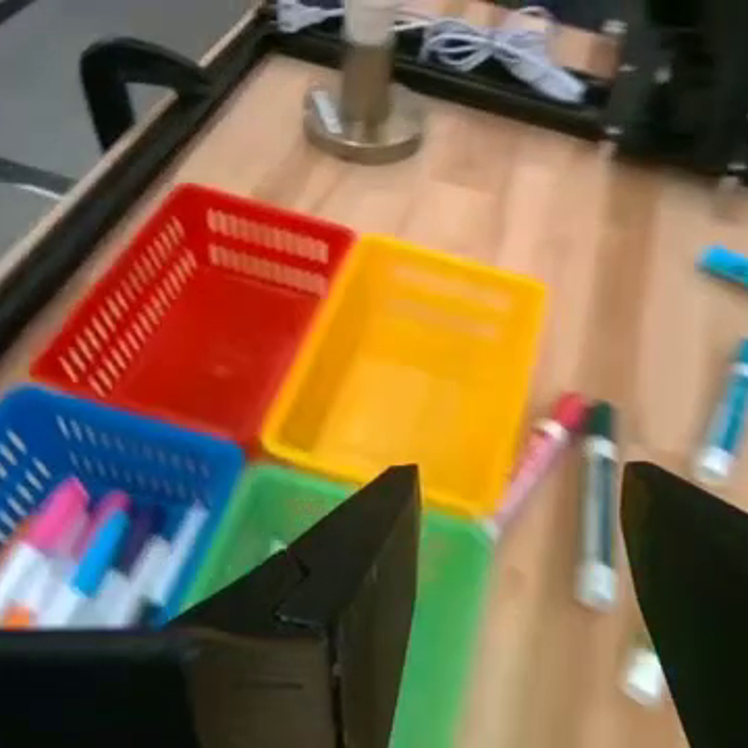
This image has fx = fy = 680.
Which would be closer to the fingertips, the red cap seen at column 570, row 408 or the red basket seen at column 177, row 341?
The red cap, it's closer.

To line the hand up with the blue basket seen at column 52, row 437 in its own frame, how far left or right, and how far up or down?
Shift 21cm left and 8cm down.

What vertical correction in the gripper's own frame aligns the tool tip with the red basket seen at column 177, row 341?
Move the gripper 6cm down.

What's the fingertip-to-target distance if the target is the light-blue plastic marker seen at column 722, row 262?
About 44cm.

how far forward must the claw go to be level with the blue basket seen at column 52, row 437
19cm along the approach axis.

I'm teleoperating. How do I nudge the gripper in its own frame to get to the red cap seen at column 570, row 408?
You'd move 5cm right, 9cm down and 27cm forward.

